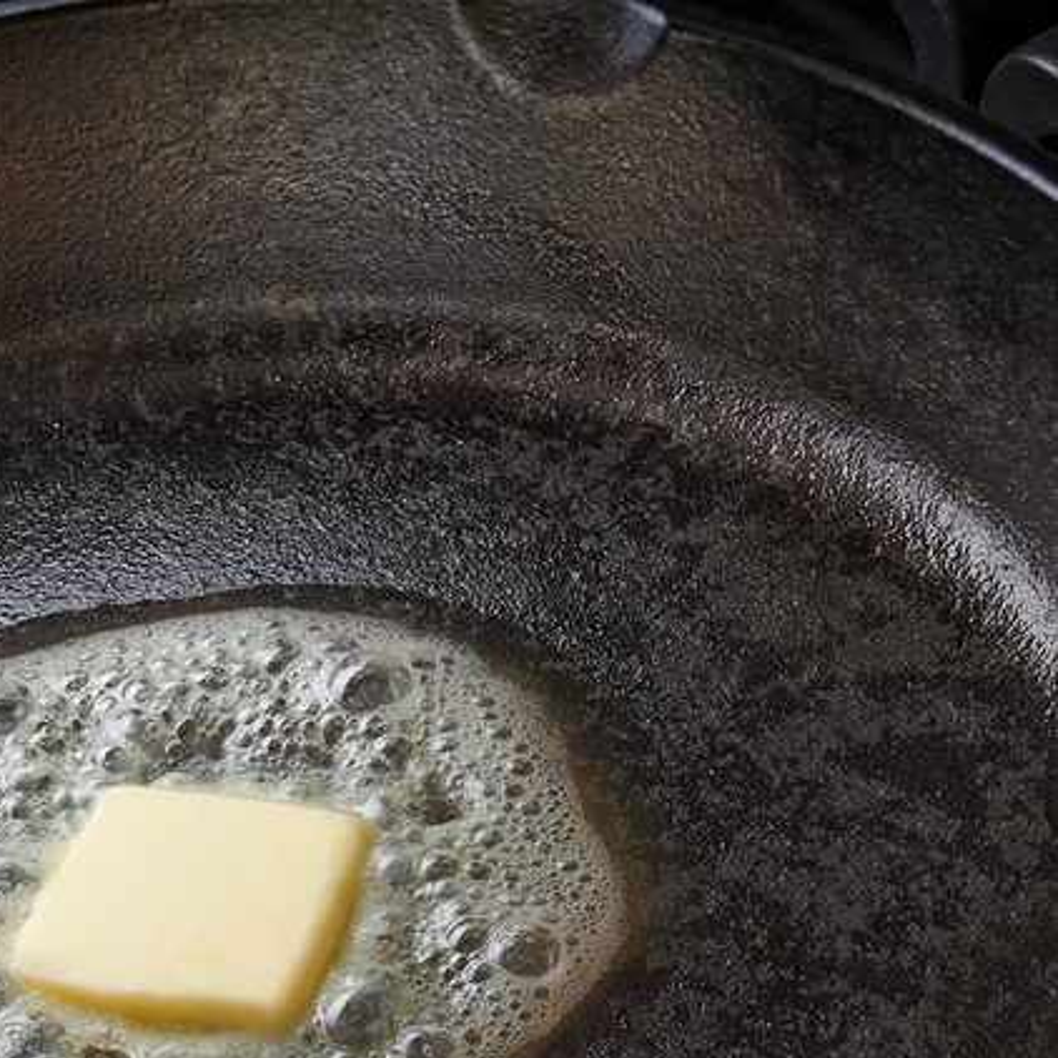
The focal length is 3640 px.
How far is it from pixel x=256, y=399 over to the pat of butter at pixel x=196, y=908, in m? Approx. 0.106 m.
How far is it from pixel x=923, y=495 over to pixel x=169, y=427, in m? Approx. 0.101 m.
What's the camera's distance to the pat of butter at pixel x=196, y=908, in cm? Approx. 41.9 cm.
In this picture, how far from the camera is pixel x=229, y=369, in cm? Approx. 50.3 cm.
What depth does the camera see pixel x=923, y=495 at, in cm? Approx. 47.6 cm.
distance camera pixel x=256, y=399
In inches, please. Approx. 19.6 in.
